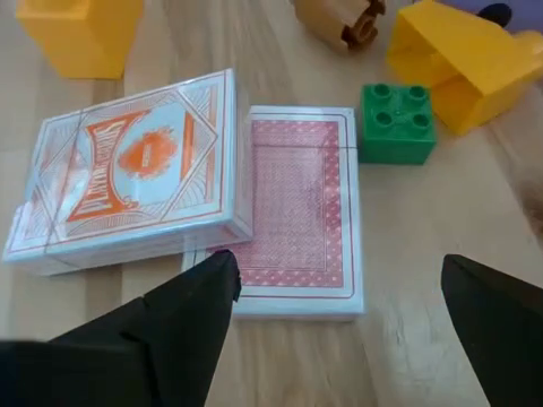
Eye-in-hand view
1. Compute the depth of the spot at 58,184 in camera coordinates. A rough figure will do. Answer in a sentence.
From the viewpoint of this photo, the spot at 58,184 is 15 cm away.
2. Is the spot at 480,252 located more distant from the camera compared to the spot at 190,216? (yes/no)
yes
3. how far apart the spot at 58,184 and the spot at 381,325
A rough figure will do. Answer in a sentence.
The distance of the spot at 58,184 from the spot at 381,325 is about 14 cm.
4. is the spot at 334,375 closer than 30 cm to the camera
(yes/no)
yes
5. I want to know how far the spot at 381,325 is from the camera. A rough figure will do. Answer in a sentence.
The depth of the spot at 381,325 is 14 cm.
